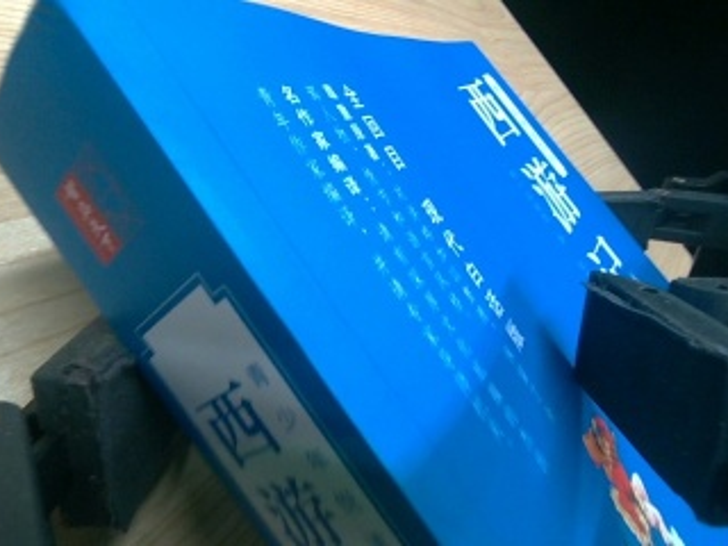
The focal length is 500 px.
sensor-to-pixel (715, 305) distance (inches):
5
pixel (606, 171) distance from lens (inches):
16
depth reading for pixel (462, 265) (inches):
4
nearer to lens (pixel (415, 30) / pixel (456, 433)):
pixel (456, 433)
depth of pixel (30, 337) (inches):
3
